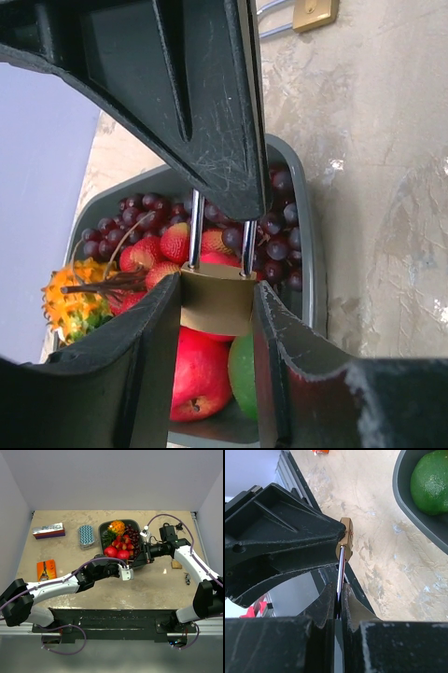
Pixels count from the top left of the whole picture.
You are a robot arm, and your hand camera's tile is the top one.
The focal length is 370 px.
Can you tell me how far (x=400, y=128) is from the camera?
0.296 metres

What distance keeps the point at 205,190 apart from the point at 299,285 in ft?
0.626

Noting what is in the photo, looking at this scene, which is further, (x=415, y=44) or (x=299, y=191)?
(x=415, y=44)

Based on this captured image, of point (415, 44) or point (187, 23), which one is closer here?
point (187, 23)

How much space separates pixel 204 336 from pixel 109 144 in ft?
1.393

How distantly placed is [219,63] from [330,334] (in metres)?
0.244

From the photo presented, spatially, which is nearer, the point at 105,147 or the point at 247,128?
the point at 247,128

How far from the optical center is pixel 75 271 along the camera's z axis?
0.404m

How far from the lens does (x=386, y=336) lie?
0.264 meters

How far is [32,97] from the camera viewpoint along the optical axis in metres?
0.597

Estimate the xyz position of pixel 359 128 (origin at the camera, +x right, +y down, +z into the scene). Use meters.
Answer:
(0.122, -0.086, 0.321)

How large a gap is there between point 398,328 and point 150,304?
0.718 feet

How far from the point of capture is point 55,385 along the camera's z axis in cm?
4.7

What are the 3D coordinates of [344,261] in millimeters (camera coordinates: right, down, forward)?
(101, 32, 300)

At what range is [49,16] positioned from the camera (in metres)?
0.113

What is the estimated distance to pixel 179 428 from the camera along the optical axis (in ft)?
0.973

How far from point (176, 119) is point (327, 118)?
0.262 m

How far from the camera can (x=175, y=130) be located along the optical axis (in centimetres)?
12.1

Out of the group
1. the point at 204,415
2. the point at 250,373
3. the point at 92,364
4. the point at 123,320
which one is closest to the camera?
the point at 92,364

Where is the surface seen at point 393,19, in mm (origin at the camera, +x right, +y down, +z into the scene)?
(155, -187, 325)

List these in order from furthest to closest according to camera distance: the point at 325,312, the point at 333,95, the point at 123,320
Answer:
1. the point at 333,95
2. the point at 325,312
3. the point at 123,320

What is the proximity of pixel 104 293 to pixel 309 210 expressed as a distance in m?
0.189

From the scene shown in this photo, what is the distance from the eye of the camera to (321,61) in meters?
0.368
